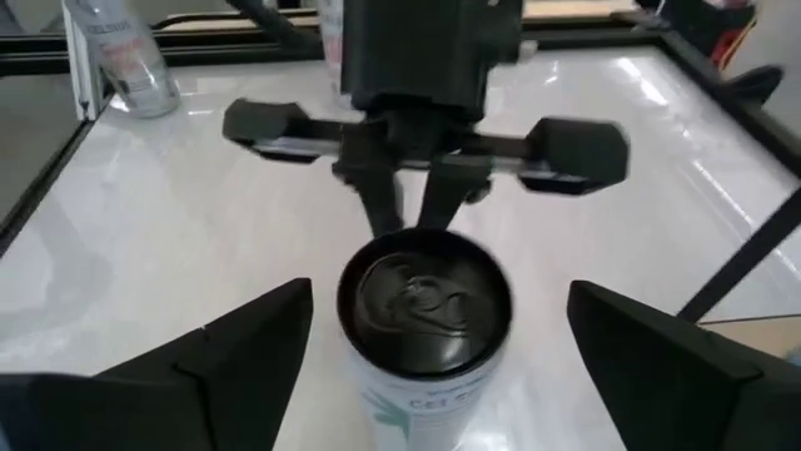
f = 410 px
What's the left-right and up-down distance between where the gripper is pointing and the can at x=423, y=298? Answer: Jog 0.5 centimeters left and 0.6 centimeters down.
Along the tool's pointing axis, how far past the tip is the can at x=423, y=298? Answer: It's 0.8 centimeters.
